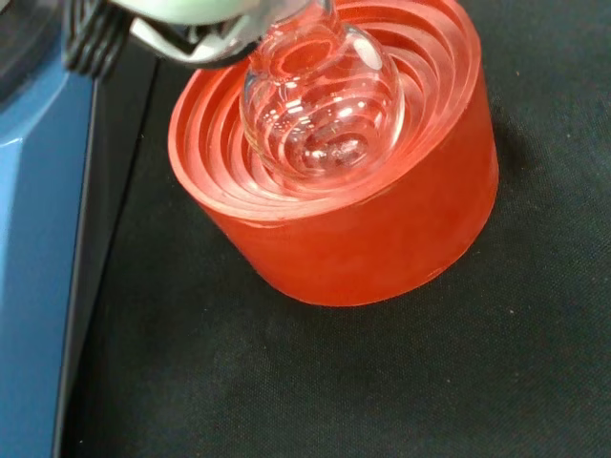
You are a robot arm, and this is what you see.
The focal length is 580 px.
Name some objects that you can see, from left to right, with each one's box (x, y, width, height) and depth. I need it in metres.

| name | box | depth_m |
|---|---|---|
| blue lab device | [0, 0, 156, 458] | 0.200 |
| red flask stand | [169, 0, 329, 306] | 0.154 |

